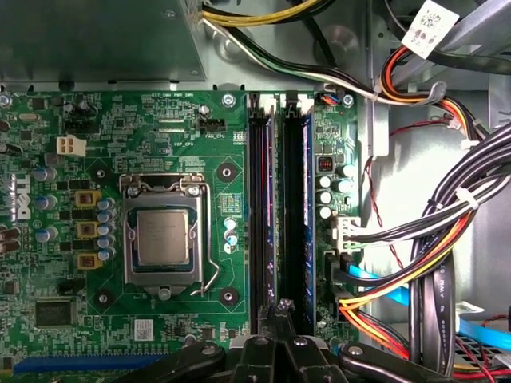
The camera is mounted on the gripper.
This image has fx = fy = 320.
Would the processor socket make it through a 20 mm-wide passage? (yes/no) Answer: no
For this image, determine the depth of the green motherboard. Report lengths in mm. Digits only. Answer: 190
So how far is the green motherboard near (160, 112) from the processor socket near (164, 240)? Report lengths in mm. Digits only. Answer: 77
